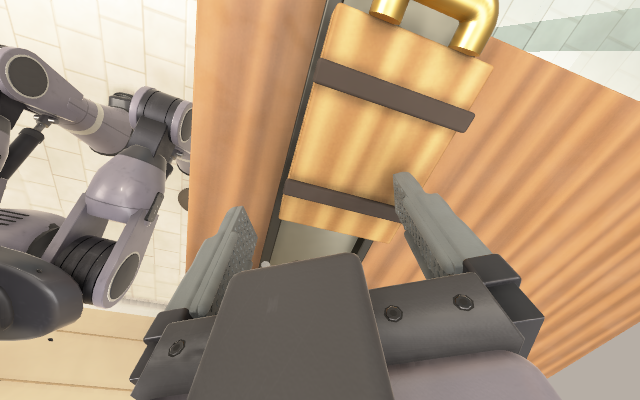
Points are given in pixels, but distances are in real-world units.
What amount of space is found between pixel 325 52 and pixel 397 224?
0.12m

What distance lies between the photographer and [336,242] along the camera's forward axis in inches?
9.89

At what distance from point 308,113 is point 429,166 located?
8.5cm

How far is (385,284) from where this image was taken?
0.31 metres

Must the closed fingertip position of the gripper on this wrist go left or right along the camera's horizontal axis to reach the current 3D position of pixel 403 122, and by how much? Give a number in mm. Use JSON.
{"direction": "right", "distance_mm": 49}

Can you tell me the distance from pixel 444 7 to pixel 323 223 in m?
0.14

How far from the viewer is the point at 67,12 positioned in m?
0.76

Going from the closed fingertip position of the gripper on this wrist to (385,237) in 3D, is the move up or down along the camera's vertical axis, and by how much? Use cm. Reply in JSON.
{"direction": "down", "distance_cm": 2.4}

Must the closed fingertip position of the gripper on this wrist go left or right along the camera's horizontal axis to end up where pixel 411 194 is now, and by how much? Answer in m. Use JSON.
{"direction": "right", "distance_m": 0.047}

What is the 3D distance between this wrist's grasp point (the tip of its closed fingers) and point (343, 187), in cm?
2.1

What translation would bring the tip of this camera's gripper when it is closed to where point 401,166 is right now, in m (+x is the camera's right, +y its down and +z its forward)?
(0.052, -0.027, -0.001)

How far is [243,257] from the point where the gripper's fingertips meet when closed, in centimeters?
5.6

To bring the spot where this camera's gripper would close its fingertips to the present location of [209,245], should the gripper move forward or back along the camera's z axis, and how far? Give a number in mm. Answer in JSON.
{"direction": "back", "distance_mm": 35}

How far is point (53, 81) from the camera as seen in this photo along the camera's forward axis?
57.0 cm

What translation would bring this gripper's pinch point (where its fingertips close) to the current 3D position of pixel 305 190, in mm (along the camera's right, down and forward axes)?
(-10, -11, 0)

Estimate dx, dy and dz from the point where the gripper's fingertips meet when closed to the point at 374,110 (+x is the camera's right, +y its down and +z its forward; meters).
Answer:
(0.031, -0.056, -0.020)

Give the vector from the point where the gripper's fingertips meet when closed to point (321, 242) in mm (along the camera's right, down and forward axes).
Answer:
(1, 39, 92)

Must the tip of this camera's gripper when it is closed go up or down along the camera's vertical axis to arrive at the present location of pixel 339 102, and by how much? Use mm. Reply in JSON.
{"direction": "up", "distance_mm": 60}

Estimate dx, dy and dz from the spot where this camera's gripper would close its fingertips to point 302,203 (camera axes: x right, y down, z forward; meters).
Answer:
(-0.013, -0.003, 0.010)

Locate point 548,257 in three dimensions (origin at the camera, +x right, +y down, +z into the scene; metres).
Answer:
(0.275, 0.069, 0.291)
